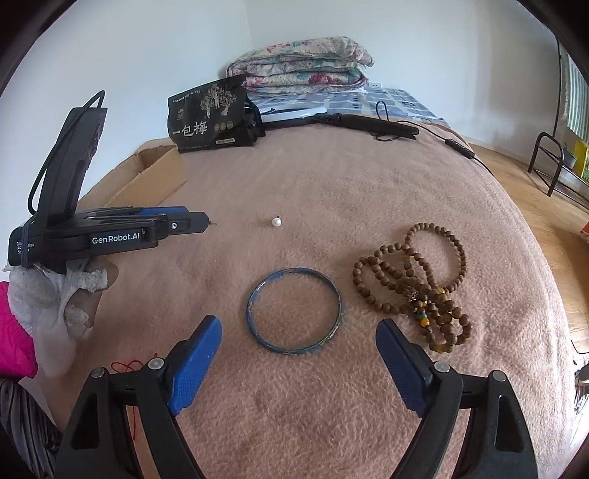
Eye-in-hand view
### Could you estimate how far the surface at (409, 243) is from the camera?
It's about 17.8 centimeters away.

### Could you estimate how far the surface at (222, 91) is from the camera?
It's about 34.7 centimeters away.

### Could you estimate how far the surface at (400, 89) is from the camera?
It's about 106.2 centimeters away.

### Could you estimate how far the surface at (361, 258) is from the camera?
It's about 17.5 centimeters away.

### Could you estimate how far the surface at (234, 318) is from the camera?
It's about 15.9 centimeters away.

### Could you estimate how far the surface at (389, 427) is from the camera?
It's about 9.5 centimeters away.

